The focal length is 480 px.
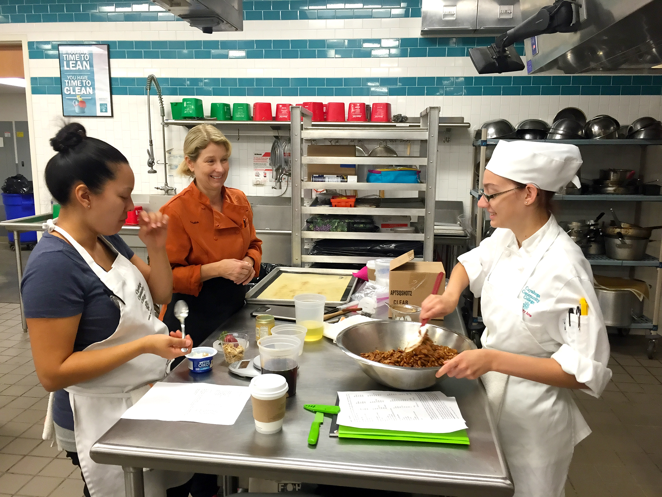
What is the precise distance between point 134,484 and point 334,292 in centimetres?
143

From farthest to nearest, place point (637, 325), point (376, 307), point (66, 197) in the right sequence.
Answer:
point (637, 325) > point (376, 307) > point (66, 197)

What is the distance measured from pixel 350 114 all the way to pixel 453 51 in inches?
49.2

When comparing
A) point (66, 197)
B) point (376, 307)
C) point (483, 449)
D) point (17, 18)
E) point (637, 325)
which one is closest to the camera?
point (483, 449)

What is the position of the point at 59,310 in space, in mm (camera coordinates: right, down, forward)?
(-759, 174, 1341)

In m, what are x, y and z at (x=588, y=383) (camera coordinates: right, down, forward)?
(0.71, 0.37, 1.32)

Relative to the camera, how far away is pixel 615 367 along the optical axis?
4059 mm

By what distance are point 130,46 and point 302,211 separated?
3.46 metres

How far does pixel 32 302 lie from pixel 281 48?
175 inches

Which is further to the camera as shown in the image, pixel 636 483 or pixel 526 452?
pixel 636 483

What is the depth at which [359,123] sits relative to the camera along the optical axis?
4.65 metres

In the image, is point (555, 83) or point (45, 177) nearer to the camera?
point (45, 177)

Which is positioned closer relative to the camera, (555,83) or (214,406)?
(214,406)

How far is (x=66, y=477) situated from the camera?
262 cm

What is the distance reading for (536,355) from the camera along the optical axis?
1530 mm

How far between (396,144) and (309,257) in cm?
233

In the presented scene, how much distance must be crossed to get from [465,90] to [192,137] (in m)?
3.52

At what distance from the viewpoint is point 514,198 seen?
1.57 m

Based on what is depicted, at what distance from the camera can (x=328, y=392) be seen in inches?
57.7

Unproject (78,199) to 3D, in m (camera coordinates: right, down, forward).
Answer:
(-0.77, -0.15, 1.47)

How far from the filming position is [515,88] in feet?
16.1

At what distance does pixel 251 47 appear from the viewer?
5.16 meters

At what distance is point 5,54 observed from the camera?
5.70m
